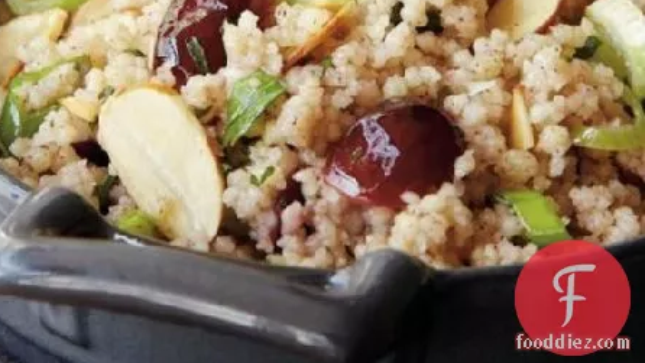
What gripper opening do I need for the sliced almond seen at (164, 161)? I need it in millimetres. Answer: 12 millimetres
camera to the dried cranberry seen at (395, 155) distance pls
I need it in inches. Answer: 9.7 inches
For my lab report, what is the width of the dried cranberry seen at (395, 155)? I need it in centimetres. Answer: 1.2 centimetres
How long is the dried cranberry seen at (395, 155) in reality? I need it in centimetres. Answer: 1.8 centimetres
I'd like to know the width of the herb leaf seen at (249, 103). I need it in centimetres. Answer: 0.5 centimetres
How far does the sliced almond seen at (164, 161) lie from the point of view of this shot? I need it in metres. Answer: 0.256 metres
